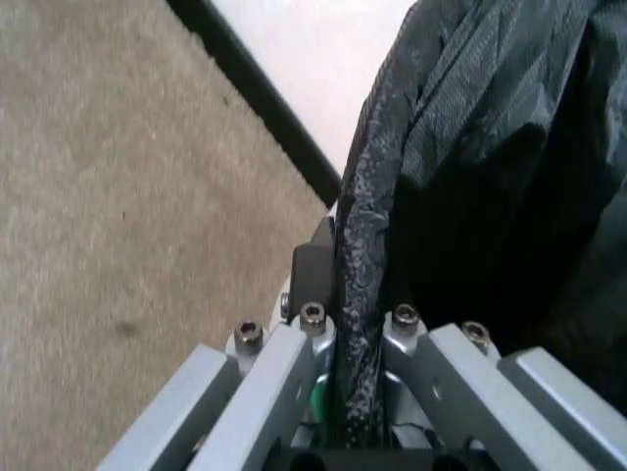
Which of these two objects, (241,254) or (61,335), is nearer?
(61,335)

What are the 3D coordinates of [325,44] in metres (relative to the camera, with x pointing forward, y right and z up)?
(0.417, 0.021, 0.191)

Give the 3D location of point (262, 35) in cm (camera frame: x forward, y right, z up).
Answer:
(43.3, -6.5, 20.8)

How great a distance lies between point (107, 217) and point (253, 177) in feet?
0.634

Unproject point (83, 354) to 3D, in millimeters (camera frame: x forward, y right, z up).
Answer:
(277, -197, -75)

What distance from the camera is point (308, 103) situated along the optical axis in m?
0.472

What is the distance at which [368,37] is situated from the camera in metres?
0.397

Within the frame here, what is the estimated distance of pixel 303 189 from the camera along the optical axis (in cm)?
52.4

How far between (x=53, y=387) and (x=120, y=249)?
103mm

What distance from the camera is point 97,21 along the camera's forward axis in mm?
355

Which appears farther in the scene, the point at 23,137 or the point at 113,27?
the point at 113,27

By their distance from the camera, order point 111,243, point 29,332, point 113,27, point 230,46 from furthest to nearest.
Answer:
point 230,46, point 113,27, point 111,243, point 29,332

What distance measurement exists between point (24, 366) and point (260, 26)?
374 millimetres

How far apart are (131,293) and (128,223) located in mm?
56

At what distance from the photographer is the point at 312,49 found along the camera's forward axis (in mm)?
427

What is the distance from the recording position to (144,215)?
1.119 ft

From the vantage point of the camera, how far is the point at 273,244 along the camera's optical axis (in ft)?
1.500

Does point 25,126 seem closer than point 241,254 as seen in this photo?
Yes

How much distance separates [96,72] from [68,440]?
27.1 centimetres

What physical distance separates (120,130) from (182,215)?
0.093 metres

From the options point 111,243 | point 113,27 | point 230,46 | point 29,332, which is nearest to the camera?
point 29,332

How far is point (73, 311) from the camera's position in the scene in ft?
0.922

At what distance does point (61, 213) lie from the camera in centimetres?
29.1
